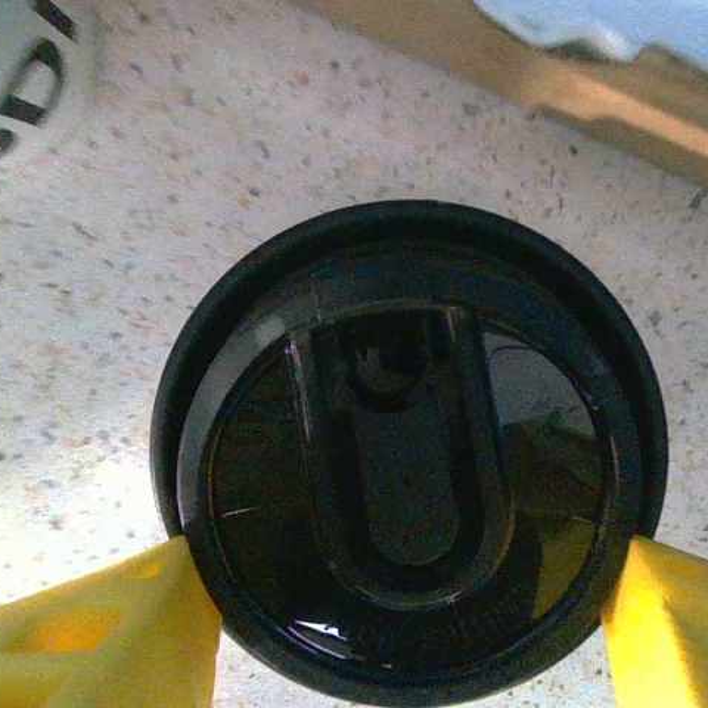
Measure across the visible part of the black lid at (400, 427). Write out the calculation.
Actual size ~ 8.0 cm
Opposite edges: (287, 230), (540, 672)
Size in the image = sqrt((540 - 287)**2 + (672 - 230)**2) = 509 px
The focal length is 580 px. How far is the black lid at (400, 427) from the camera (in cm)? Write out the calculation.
Depth = focal length * actual size / size in the image = 580 * 8.0 / 509 = 9.1 cm
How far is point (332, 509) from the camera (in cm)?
8.4
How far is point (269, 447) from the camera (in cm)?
8.3
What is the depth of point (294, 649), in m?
0.089
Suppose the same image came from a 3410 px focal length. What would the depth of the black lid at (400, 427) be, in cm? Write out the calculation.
Depth = focal length * actual size / size in the image = 3410 * 8.0 / 509 = 53.6 cm
